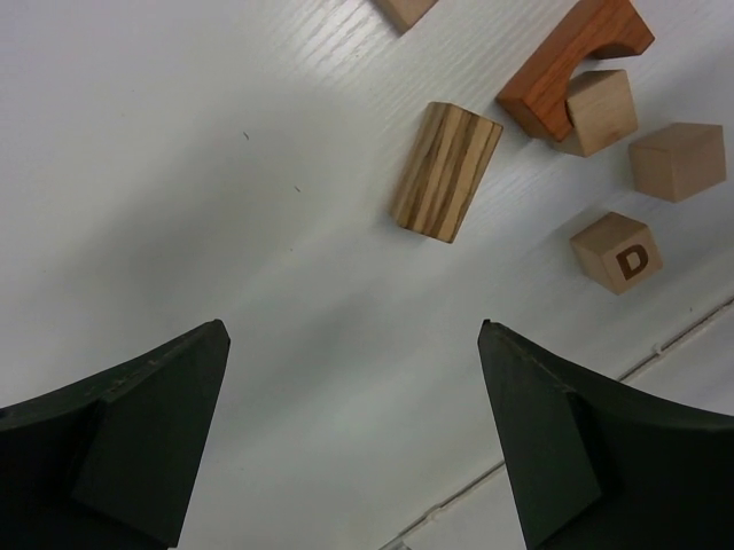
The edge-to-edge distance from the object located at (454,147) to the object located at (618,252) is 78 mm.
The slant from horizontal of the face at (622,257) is 1°.
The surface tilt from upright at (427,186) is 89°.
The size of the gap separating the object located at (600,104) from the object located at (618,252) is 48 mm.
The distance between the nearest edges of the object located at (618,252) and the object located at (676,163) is 15 mm.
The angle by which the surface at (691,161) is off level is 0°.
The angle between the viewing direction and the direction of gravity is 23°.
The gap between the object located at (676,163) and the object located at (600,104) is 22 mm.
